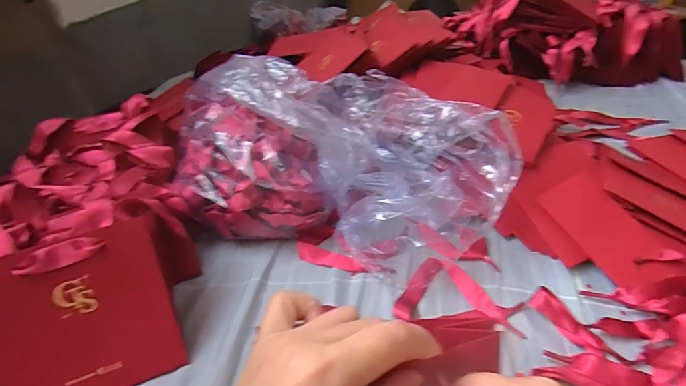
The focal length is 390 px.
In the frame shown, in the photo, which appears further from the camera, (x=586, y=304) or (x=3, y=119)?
(x=3, y=119)

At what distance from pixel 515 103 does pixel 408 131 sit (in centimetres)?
15.2

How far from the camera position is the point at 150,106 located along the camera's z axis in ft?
1.827

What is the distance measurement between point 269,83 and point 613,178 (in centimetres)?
39.9

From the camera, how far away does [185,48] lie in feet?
4.484

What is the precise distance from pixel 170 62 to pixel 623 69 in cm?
126.5

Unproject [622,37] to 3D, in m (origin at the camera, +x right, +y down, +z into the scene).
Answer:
(0.523, -0.292, 0.695)

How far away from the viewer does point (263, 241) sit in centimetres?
48.5

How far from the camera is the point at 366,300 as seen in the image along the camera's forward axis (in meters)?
0.393

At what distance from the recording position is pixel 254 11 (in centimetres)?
161.8

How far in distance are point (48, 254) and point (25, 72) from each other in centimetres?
62.8

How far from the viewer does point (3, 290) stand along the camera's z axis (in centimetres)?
33.0

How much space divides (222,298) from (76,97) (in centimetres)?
78.2

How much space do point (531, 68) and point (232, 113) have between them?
2.189ft

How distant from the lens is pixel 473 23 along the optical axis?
777 millimetres

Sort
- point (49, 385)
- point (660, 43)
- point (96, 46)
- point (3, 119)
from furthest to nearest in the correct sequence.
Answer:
point (96, 46) → point (3, 119) → point (660, 43) → point (49, 385)

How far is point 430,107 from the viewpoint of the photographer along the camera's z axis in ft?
1.510

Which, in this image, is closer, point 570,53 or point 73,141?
point 73,141

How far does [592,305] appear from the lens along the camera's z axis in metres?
0.362

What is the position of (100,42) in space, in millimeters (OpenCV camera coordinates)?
(-559, -350, 948)

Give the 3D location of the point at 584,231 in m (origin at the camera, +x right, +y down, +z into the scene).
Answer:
(0.254, 0.040, 0.394)

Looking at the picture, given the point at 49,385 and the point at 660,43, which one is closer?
the point at 49,385

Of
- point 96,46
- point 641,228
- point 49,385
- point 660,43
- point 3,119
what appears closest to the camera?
point 49,385
